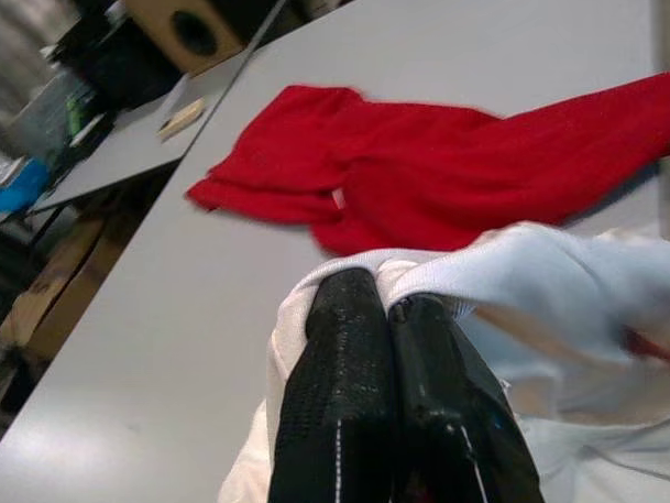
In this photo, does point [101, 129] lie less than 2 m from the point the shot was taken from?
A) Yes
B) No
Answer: A
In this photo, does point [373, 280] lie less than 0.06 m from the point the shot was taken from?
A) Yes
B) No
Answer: B
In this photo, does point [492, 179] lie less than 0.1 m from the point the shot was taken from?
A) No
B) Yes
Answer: A
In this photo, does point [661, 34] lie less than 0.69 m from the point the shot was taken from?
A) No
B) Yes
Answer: B
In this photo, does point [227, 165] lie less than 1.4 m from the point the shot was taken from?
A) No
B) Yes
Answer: B
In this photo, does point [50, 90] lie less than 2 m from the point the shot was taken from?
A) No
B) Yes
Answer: B
